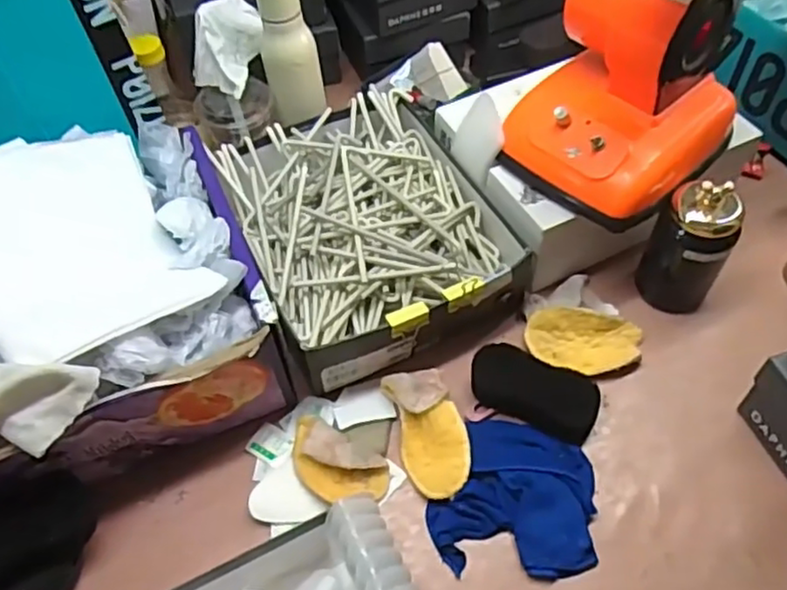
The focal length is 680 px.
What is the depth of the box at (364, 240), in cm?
77.9
